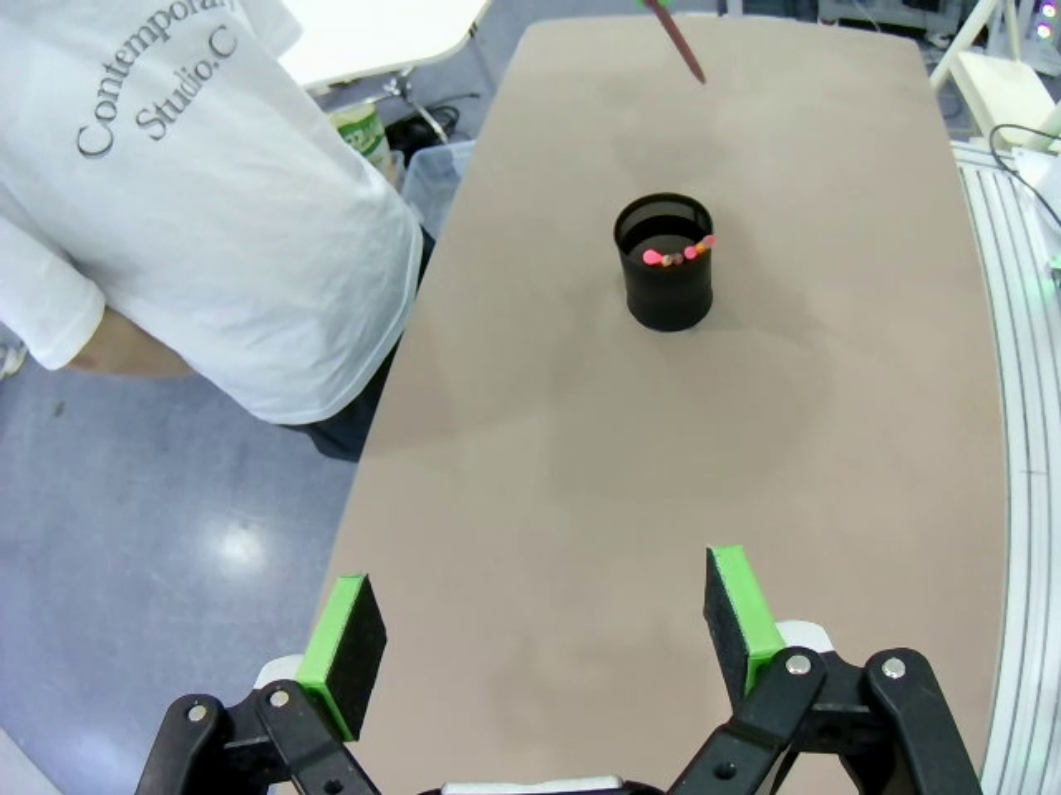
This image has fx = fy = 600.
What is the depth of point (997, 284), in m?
0.61
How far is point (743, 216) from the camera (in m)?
0.58
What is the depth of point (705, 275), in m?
0.49
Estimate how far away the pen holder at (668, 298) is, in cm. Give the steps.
Physical size ≈ 12.4 cm
Edges: (663, 194), (663, 330)
Apparent size = 330 - 194 = 136 px
Depth = focal length × physical size / apparent size = 600 × 12.4 / 136 = 54.7 cm
